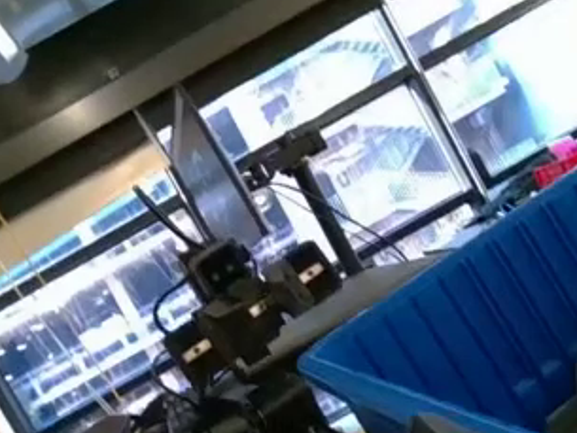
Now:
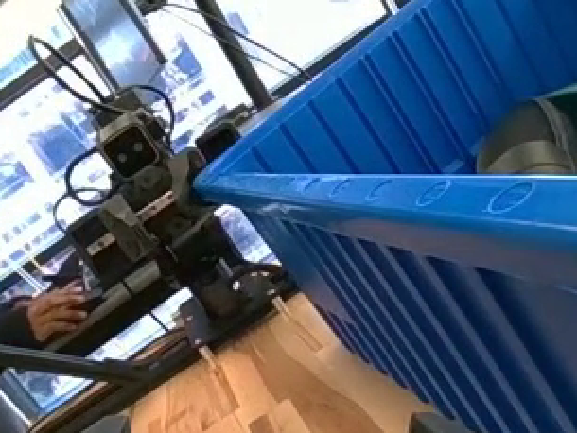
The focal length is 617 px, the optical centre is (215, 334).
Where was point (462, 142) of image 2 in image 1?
[560, 342]
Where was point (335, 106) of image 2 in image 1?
[438, 306]
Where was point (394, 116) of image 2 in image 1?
[492, 314]
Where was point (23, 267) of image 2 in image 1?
[103, 397]
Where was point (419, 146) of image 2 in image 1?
[516, 344]
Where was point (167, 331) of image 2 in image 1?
out of view
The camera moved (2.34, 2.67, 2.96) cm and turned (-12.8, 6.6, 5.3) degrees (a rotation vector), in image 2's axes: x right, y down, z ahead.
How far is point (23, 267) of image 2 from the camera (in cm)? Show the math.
Same point in image 1: (103, 397)
Lens distortion: small
Without the rotation = (103, 397) rotated by (12.8, -6.6, -5.3) degrees = (28, 272)
Shift in x = 28 - 23 = 5 px, too small to triangulate
Depth by eye ≈ 378.7 cm
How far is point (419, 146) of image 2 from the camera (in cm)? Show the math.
Same point in image 1: (516, 344)
Lens distortion: small
Without the rotation = (516, 344) rotated by (12.8, -6.6, -5.3) degrees = (432, 183)
Shift in y = 183 - 146 = 37 px
Pixels from centre = 183 - 334 = -151 px
Depth = (focal length × move down - pixels from centre × move ahead) / shift = (617 × 2.67 - (-151) × 2.96) / 37 = (1647.39 - (-446.96)) / 37 = 2094.35 / 37 = 56.6 cm
